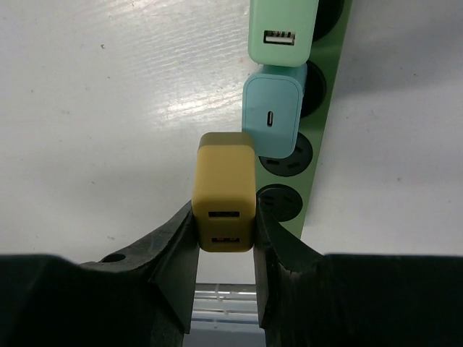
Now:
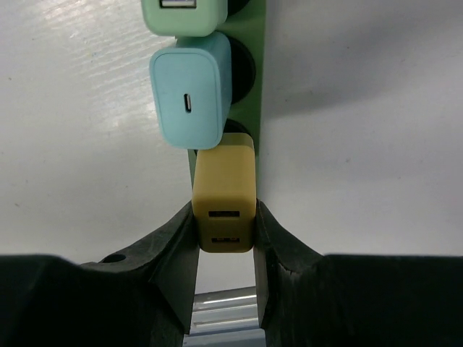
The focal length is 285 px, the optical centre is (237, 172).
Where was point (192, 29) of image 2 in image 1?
[287, 61]
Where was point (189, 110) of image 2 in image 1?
[270, 125]
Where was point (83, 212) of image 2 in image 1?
[147, 196]
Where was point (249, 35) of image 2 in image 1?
[325, 60]
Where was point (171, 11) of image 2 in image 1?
[271, 45]
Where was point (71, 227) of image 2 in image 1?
[134, 207]
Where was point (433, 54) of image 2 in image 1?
out of view
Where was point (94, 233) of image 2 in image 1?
[153, 215]
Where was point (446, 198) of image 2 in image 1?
out of view
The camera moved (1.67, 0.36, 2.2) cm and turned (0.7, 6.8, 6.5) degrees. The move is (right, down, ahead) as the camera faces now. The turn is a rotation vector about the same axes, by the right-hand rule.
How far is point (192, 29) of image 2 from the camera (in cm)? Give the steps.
In image 1: (287, 61)
Lens distortion: small
Without the rotation = (287, 61) rotated by (-0.7, -6.8, -6.5) degrees = (240, 63)
Shift in x = 240 - 192 = 48 px
Pixels from centre = 240 - 237 = 3 px
Depth = (focal length · move right - pixels from centre · move ahead) / shift = (285 · 1.67 - 3 · 2.2) / 48 = (475.95 - 6.6) / 48 = 469.35 / 48 = 9.8 cm
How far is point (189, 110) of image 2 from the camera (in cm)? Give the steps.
In image 1: (270, 125)
Lens distortion: small
Without the rotation = (270, 125) rotated by (-0.7, -6.8, -6.5) degrees = (231, 127)
Shift in x = 231 - 189 = 42 px
Pixels from centre = 231 - 237 = -6 px
Depth = (focal length · move right - pixels from centre · move ahead) / shift = (285 · 1.67 - (-6) · 2.2) / 42 = (475.95 - (-13.2)) / 42 = 489.15 / 42 = 11.6 cm
